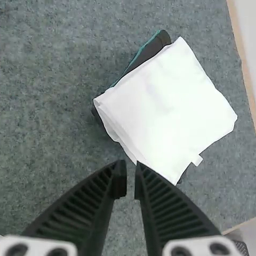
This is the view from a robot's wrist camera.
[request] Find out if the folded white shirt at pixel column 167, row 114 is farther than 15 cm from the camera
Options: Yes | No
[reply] Yes
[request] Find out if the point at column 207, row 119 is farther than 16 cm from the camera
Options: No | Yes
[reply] Yes
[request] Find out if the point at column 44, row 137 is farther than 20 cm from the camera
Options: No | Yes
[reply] Yes
